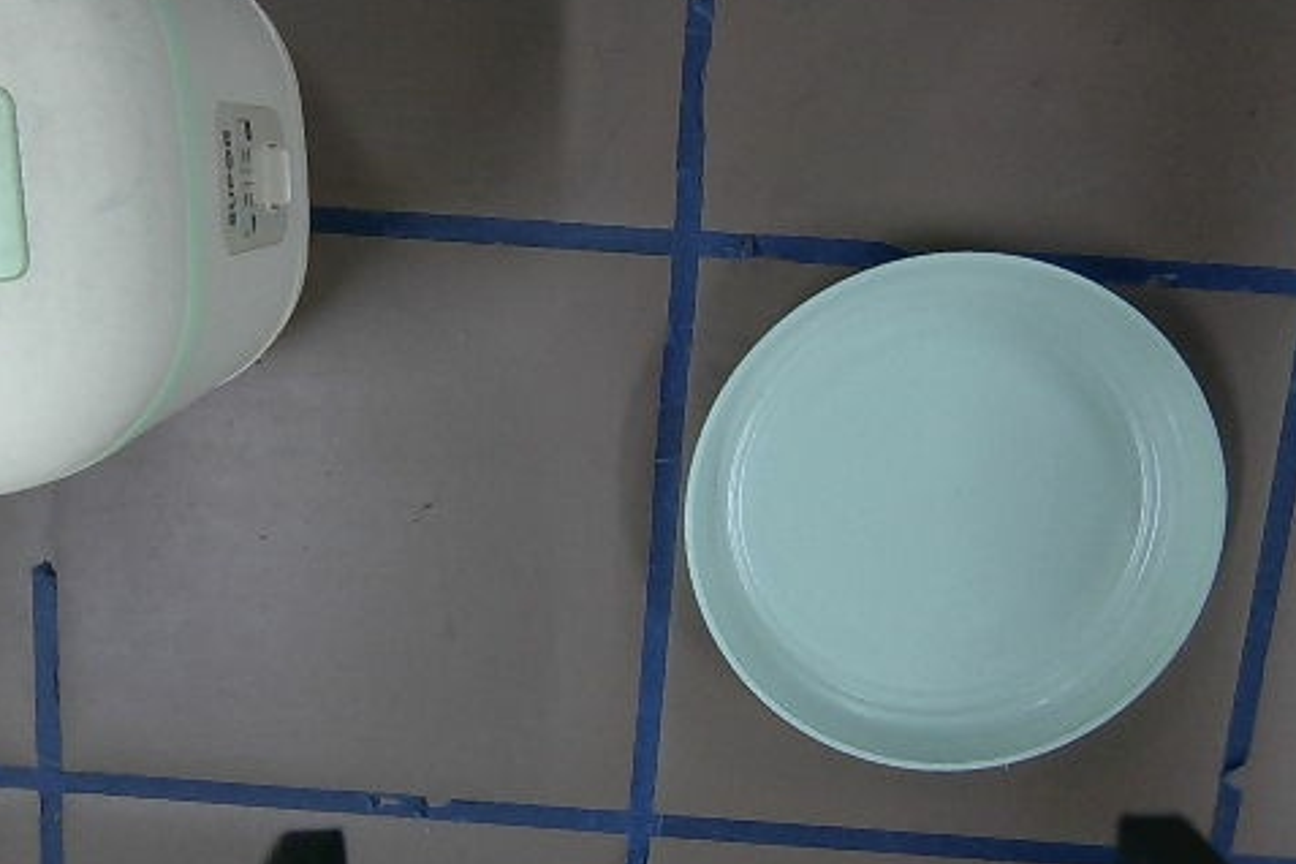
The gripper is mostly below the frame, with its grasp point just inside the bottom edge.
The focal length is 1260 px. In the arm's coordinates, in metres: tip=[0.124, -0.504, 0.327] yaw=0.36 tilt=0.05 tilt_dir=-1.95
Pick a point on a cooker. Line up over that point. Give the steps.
Cooker: pixel (1, 175)
Where the gripper would land: (694, 443)
Gap right in the picture ≈ -0.162 m
Gap up in the picture ≈ 0.094 m
Picture right, in the arm's axes = (cos(yaw), sin(yaw)) = (cos(0.36), sin(0.36)) = (0.936, 0.352)
Picture up, in the arm's axes = (-sin(yaw), cos(yaw)) = (-0.352, 0.936)
Move = gap right × picture right + gap up × picture up = -0.162 × (0.936, 0.352) + 0.094 × (-0.352, 0.936) = (-0.185, 0.031) m
Goal = tip + move = (0.124, -0.504) + (-0.185, 0.031) = (-0.061, -0.473) m
Length of the move = √((-0.185)² + 0.031²) = 0.188 m
Lined up to begin with (within 0.02 m)? 0.188 ≥ 0.02, so no
